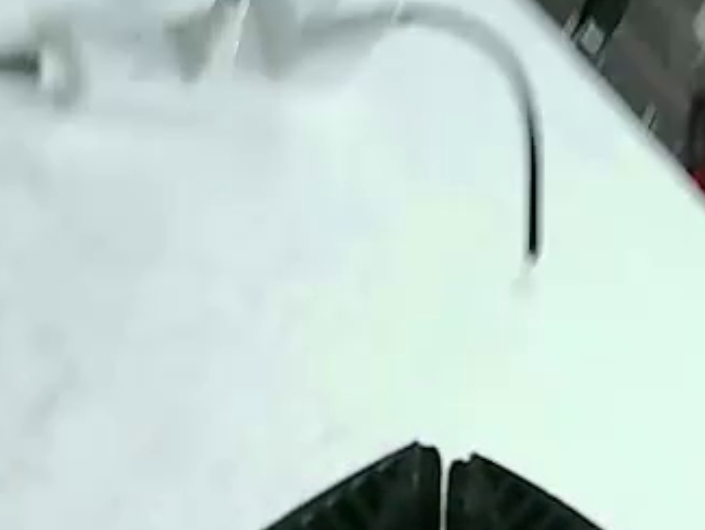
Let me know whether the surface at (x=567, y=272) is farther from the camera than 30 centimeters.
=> yes
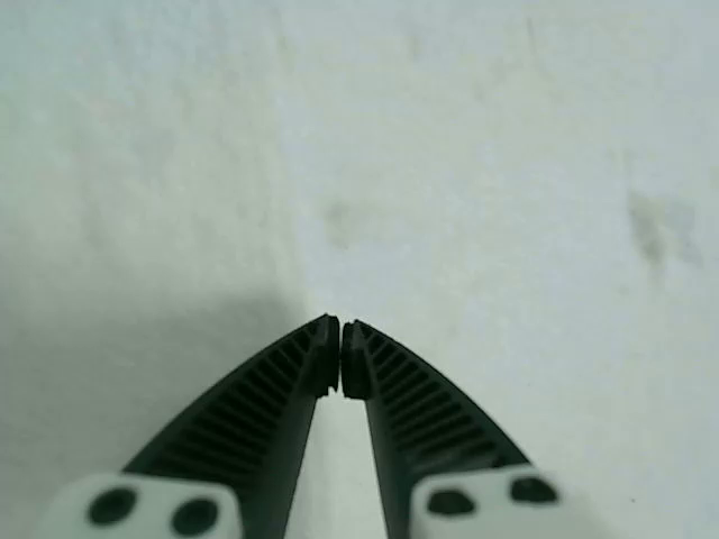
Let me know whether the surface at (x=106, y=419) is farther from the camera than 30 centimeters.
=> no
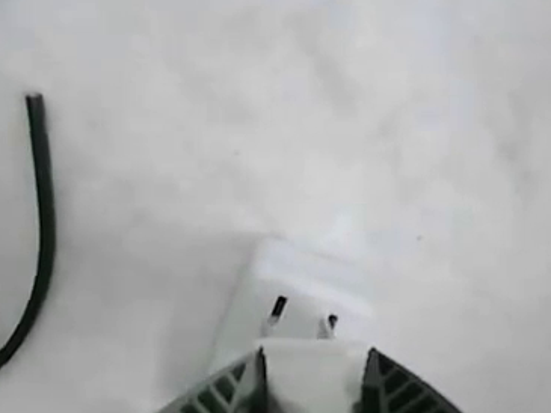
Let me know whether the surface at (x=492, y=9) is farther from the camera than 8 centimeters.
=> yes
